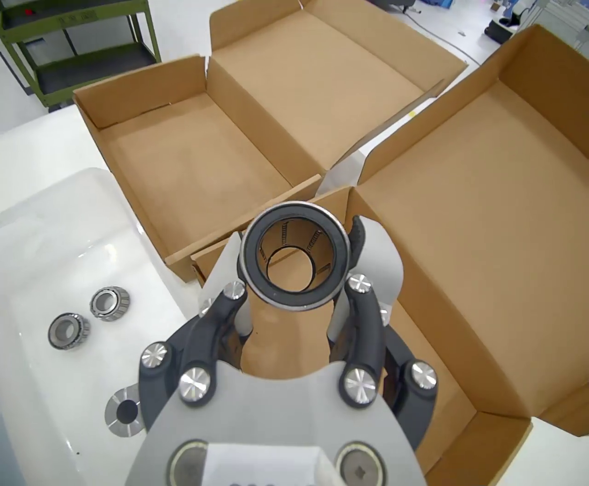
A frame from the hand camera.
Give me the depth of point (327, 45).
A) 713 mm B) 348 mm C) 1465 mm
B
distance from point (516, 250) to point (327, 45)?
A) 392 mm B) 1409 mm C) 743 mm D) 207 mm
A
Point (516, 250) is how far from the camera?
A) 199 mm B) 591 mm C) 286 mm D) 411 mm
A
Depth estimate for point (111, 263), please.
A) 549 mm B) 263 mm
B
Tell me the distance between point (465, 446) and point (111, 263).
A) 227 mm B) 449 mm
B
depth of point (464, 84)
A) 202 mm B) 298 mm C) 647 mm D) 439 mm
A
